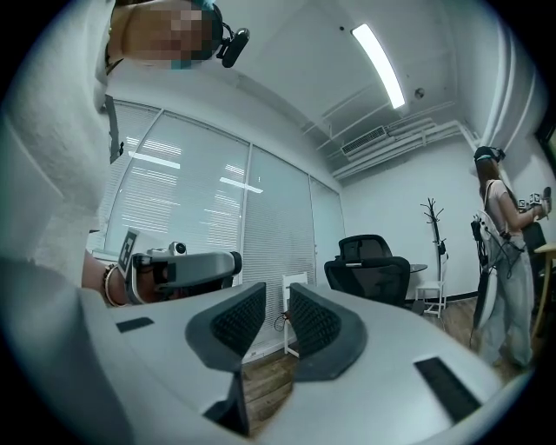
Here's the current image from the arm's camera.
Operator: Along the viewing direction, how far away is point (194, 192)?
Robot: I'd estimate 1001 millimetres.
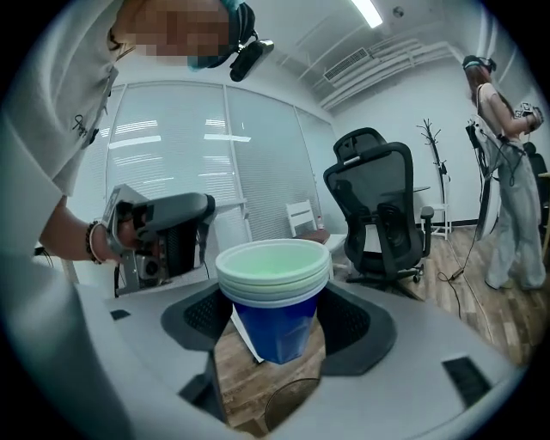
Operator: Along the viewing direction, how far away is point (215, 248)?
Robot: I'd estimate 648 millimetres.
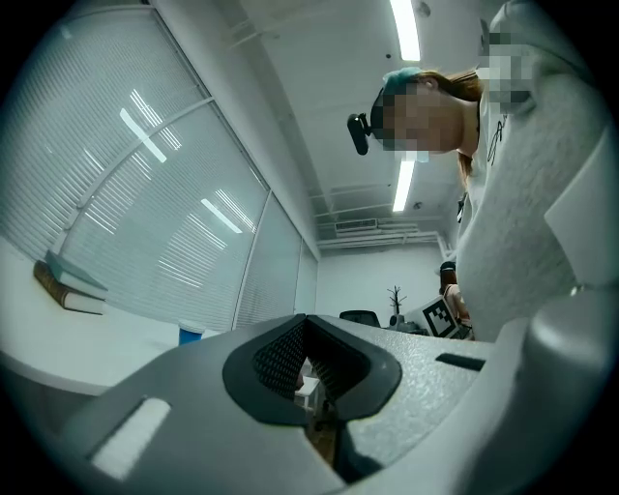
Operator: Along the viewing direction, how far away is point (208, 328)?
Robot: I'd estimate 749 millimetres.
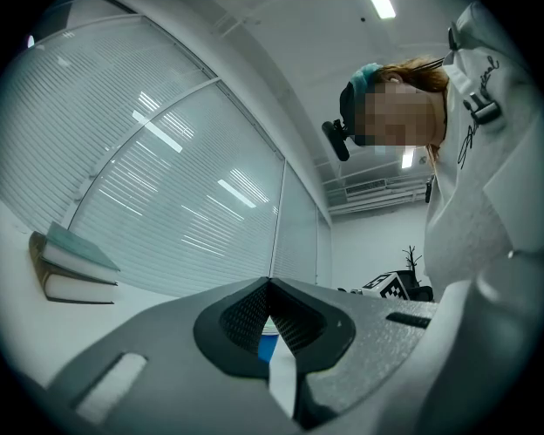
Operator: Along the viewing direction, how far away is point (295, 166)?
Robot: I'd estimate 1705 millimetres.
